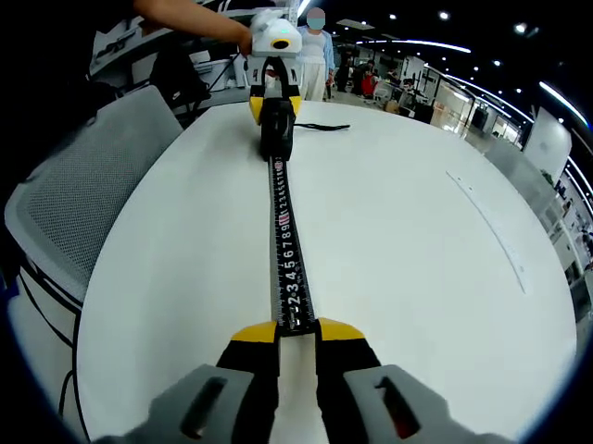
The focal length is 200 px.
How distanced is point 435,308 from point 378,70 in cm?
600.6

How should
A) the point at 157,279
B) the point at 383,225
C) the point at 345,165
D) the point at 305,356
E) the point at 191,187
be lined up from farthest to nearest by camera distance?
the point at 345,165 > the point at 191,187 > the point at 383,225 > the point at 157,279 > the point at 305,356

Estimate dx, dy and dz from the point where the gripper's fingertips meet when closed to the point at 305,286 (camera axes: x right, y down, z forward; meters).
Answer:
(-0.001, -0.019, 0.014)

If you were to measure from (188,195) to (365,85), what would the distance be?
5.140m

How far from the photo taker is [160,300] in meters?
0.128

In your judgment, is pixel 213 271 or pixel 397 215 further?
pixel 397 215

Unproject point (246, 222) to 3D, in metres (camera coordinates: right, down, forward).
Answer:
(-0.055, -0.006, 0.193)

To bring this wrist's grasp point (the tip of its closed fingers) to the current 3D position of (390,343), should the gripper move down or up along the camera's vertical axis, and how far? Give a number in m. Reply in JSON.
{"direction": "down", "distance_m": 0.029}

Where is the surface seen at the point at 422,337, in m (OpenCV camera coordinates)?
(0.104, 0.093, 0.123)

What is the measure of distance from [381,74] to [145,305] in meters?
6.024

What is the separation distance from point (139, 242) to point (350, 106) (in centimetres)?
71.7

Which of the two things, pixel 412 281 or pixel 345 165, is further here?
pixel 345 165

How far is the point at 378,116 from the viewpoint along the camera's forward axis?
54.8 centimetres

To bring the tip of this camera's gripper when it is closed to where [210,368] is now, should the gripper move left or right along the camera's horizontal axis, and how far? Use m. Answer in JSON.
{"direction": "left", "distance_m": 0.039}

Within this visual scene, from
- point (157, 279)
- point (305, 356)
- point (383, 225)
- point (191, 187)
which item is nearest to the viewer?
point (305, 356)

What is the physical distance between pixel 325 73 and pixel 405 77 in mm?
4118

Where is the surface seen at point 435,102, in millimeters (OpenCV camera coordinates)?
(3552, -3343, 3439)

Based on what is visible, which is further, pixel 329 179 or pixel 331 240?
pixel 329 179

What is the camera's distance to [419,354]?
11.3cm

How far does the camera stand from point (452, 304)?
0.464ft

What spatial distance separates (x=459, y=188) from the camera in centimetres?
29.3

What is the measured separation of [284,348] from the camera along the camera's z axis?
0.118 m

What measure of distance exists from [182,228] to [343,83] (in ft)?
17.635

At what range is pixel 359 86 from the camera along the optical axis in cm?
378.5

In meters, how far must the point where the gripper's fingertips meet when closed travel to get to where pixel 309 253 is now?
0.062

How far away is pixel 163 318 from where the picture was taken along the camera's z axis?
0.119m

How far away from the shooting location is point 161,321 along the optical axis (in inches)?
4.59
